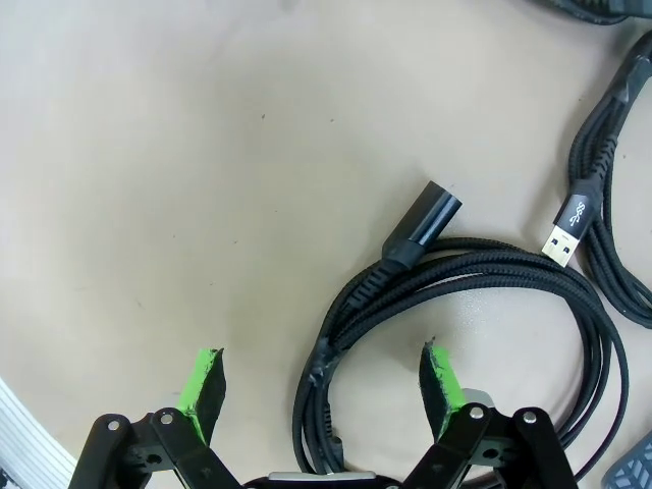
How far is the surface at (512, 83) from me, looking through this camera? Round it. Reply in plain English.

Looking through the camera, the surface at (512, 83) is about 12cm away.

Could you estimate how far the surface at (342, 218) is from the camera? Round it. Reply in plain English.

The camera sees the surface at (342, 218) at a depth of 14cm.

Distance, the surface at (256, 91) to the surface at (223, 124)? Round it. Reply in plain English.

The real-world distance between the surface at (256, 91) and the surface at (223, 124) is approximately 2cm.

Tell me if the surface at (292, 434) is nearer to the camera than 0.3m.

Yes.

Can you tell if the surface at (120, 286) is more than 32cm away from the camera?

No.

